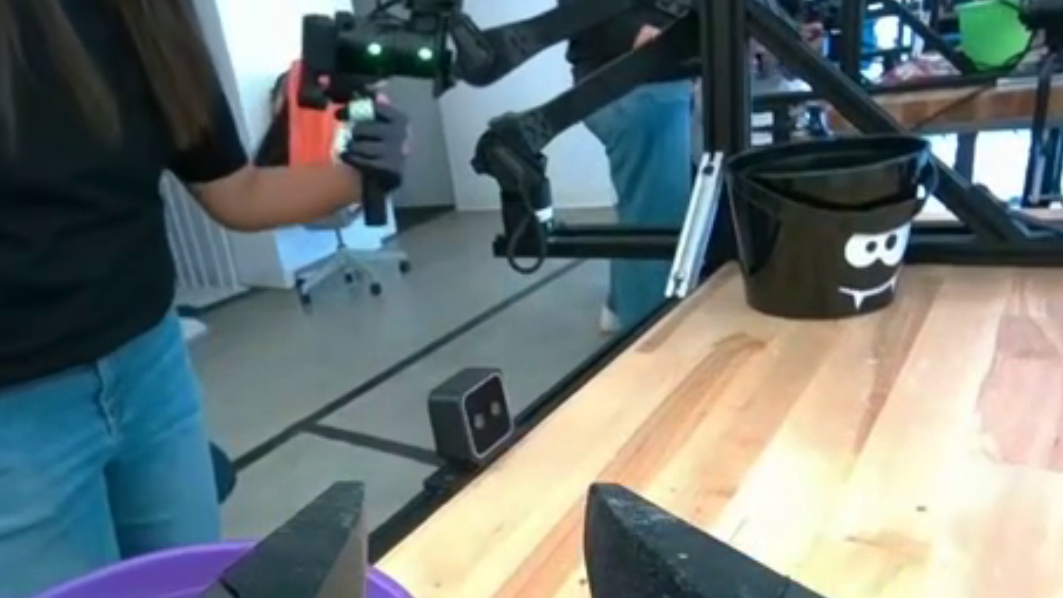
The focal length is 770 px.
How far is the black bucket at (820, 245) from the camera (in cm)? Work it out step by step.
True size ≈ 10.8 cm
Opposite edges: (828, 318), (831, 175)
Size in pixels = √((831 - 828)² + (318 - 175)²) = 143 px
Distance = focal length · true size / size in pixels = 770 · 10.8 / 143 = 58.2 cm
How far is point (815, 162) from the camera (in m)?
0.619
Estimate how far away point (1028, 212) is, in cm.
67.4
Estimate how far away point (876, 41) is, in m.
1.903
